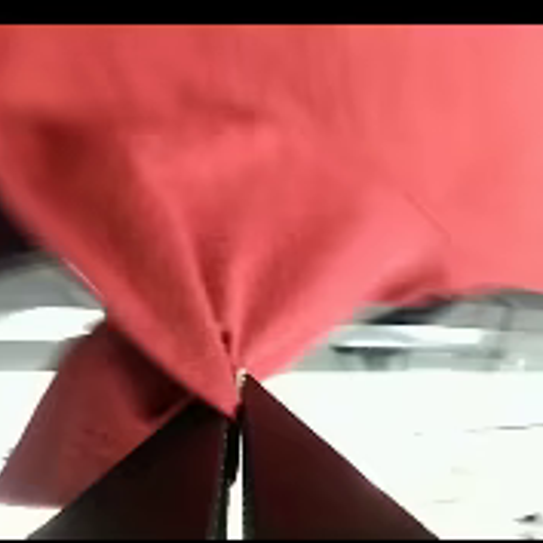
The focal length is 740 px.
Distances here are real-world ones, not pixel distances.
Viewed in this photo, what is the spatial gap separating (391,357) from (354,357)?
2.9cm

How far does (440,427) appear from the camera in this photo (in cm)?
47.3

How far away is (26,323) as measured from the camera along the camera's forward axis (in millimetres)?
309

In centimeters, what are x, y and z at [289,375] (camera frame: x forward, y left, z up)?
(39.5, -1.0, -5.6)

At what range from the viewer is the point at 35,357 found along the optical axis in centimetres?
31.6

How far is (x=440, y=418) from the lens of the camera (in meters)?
0.470

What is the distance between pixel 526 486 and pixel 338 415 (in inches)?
7.85

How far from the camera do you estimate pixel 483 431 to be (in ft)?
1.628

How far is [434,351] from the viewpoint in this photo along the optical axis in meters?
0.451

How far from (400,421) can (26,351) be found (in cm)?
23.8

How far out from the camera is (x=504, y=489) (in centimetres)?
52.6

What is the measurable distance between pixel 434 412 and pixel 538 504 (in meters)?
0.150

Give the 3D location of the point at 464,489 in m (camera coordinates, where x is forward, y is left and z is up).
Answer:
(0.504, -0.131, -0.148)

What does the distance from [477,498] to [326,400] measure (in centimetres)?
17.2

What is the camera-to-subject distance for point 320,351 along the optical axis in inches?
15.87

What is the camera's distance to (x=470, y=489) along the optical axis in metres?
0.507

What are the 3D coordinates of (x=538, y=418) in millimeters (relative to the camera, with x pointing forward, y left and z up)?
(520, -185, -103)
